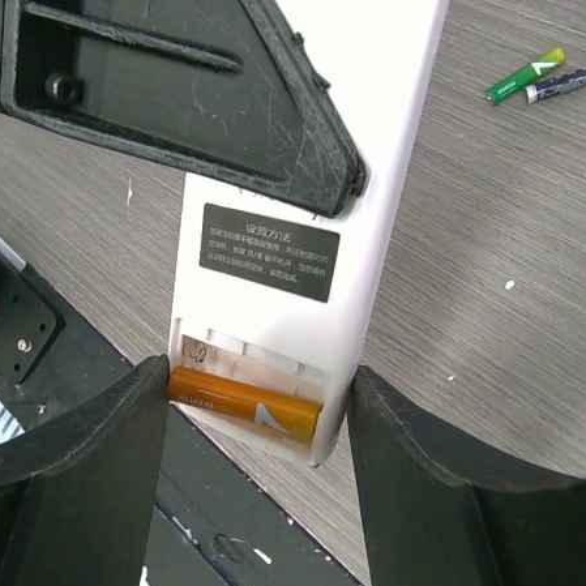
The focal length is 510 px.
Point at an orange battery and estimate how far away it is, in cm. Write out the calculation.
Location: (193, 388)
Endpoints: (170, 380), (316, 422)
Size in pixels = √((316 - 170)² + (422 - 380)²) = 152 px
Real size ≈ 4.1 cm
Depth = focal length · real size / size in pixels = 510 · 4.1 / 152 = 13.8 cm
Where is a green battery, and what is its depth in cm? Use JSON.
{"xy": [554, 59], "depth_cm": 28.5}
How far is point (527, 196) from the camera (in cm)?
29.0
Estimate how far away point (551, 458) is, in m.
0.269
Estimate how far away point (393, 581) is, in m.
0.093
